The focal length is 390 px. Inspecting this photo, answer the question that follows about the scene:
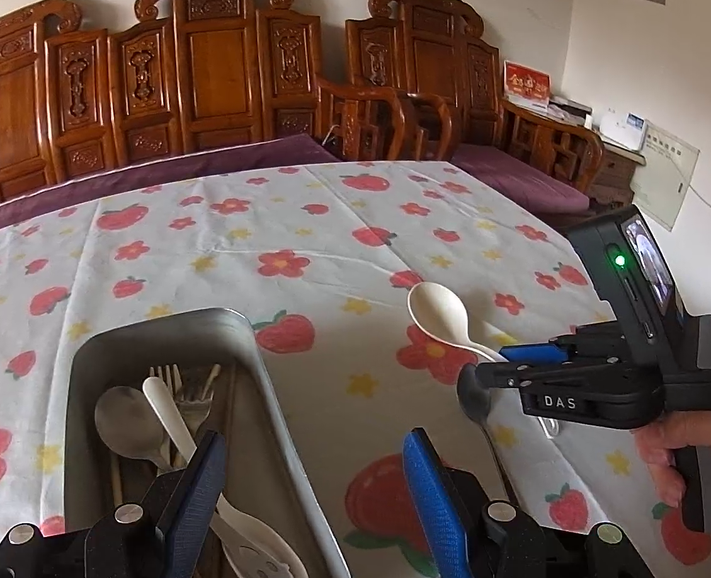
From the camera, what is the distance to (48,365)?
0.817 feet

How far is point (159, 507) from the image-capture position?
70mm

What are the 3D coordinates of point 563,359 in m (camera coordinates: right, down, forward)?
(0.148, 0.045, 0.243)

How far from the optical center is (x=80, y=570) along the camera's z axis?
49mm

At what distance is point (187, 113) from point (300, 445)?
117.6 cm

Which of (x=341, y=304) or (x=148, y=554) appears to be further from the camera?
(x=341, y=304)

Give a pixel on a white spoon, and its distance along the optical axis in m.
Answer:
(254,561), 0.153 m

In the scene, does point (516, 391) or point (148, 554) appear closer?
point (148, 554)

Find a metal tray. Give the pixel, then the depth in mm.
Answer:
(266,456), 220 mm

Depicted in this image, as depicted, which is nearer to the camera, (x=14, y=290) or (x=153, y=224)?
(x=14, y=290)

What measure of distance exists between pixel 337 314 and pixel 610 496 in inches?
10.81

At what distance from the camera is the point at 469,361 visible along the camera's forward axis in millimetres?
310

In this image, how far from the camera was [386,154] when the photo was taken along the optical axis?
3.083 ft

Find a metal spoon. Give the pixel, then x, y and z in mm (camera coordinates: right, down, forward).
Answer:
(128, 422), at (-131, 75, 187)

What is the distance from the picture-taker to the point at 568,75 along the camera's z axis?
1.62 metres

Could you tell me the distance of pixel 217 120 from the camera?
1.11 meters

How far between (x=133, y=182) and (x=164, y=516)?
1045mm

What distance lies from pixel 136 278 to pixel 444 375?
314 millimetres

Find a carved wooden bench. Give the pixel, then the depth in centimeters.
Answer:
(204,75), 104.2 centimeters

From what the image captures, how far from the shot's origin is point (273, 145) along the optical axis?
1.13 m

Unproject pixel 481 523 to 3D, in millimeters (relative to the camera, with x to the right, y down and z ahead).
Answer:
(30, 51, 72)
